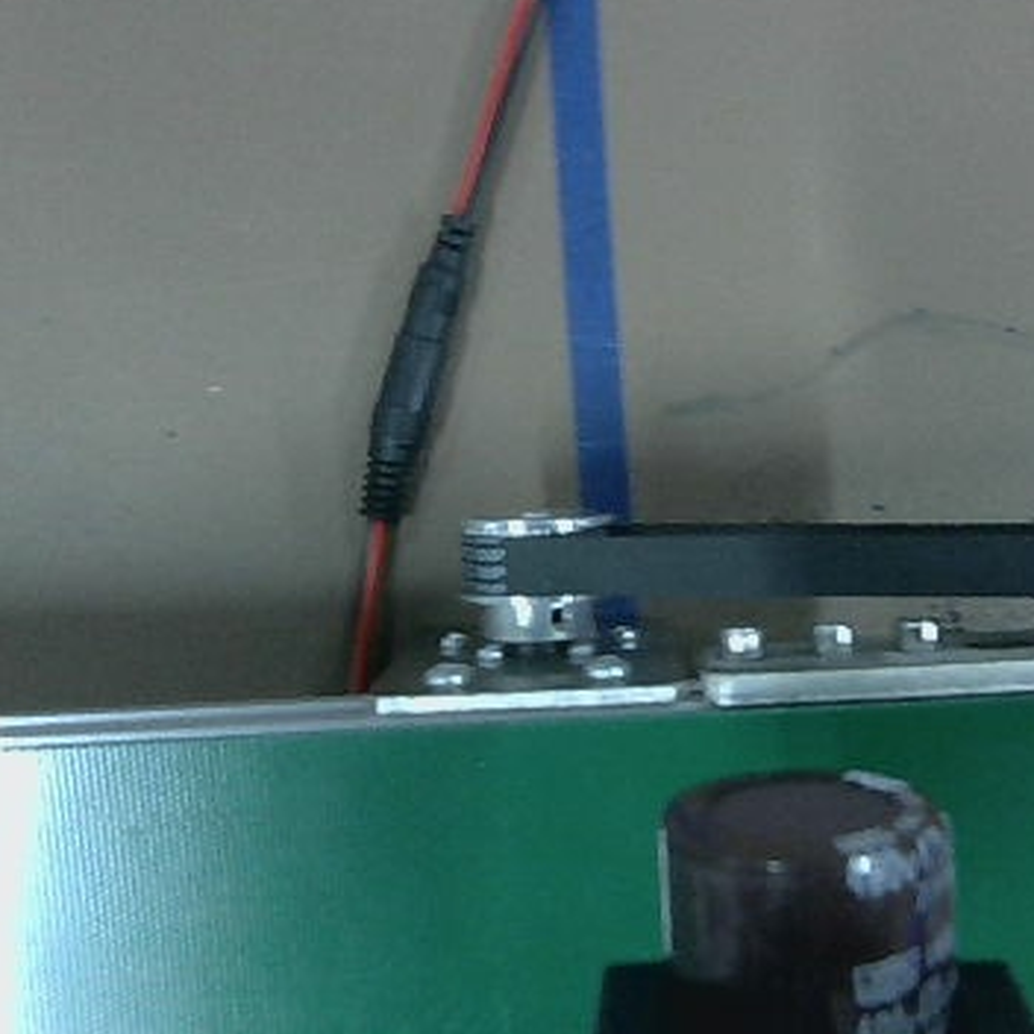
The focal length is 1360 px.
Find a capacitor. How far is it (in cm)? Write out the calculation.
Pixel: (809, 882)
Edges: (673, 1015), (946, 1008)
Apparent size = sqrt((946 - 673)^2 + (1015 - 1008)^2) = 273 px
Actual size ≈ 2.8 cm
Distance = focal length * actual size / apparent size = 1360 * 2.8 / 273 = 13.9 cm
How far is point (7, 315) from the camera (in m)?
0.256
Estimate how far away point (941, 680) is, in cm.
20.7
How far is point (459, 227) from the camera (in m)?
0.256
